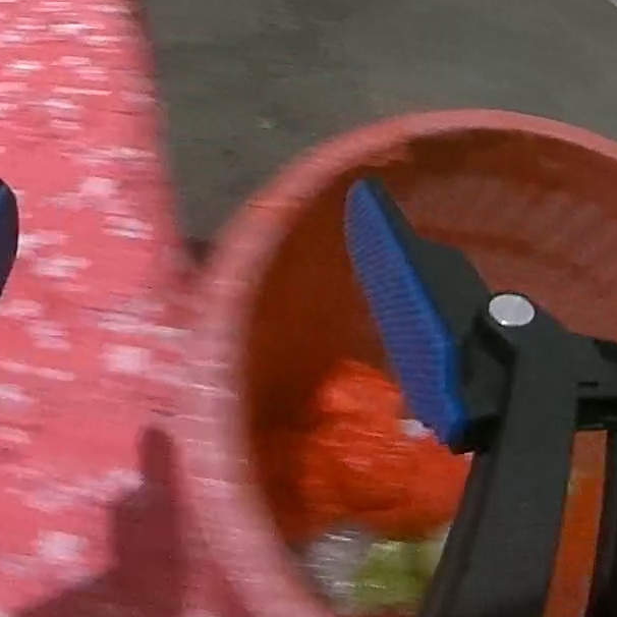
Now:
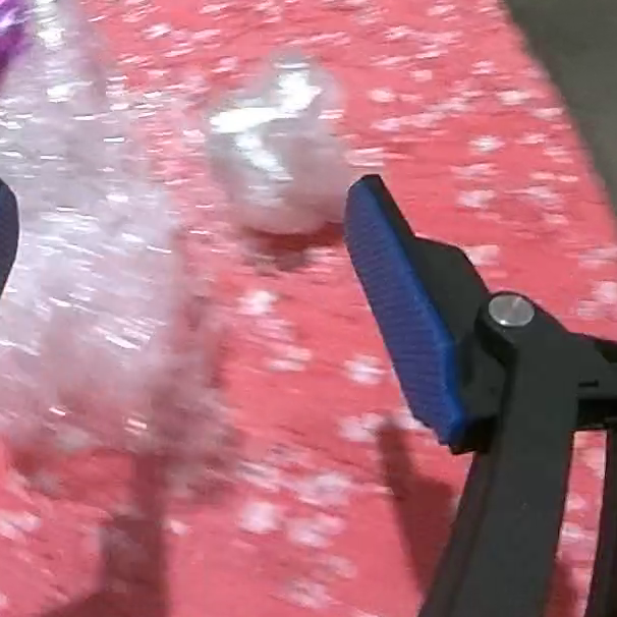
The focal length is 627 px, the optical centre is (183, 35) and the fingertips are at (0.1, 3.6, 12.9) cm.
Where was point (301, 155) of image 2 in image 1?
out of view
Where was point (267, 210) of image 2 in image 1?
out of view
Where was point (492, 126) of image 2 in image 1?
[36, 52]
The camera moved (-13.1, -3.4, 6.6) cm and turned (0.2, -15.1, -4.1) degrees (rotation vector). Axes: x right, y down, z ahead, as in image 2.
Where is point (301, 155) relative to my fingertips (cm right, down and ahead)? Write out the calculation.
In image 1: out of view, so can't triangulate
Depth by eye ≈ 20.0 cm
Right of the camera ≈ 3.9 cm
Down from the camera ≈ 3.9 cm
Offset = (right, down, depth) − fingertips = (3.9, 3.9, 20.0) − (0.1, 3.6, 12.9) = (3.8, 0.3, 7.1) cm
Would the fingertips close on that exact spot? no
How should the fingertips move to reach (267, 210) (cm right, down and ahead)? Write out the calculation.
In image 1: out of view, so can't triangulate
Depth by eye ≈ 20.1 cm
Right of the camera ≈ 2.8 cm
Down from the camera ≈ 5.8 cm
Offset = (right, down, depth) − fingertips = (2.8, 5.8, 20.1) − (0.1, 3.6, 12.9) = (2.7, 2.2, 7.2) cm
Would the fingertips close on that exact spot? no
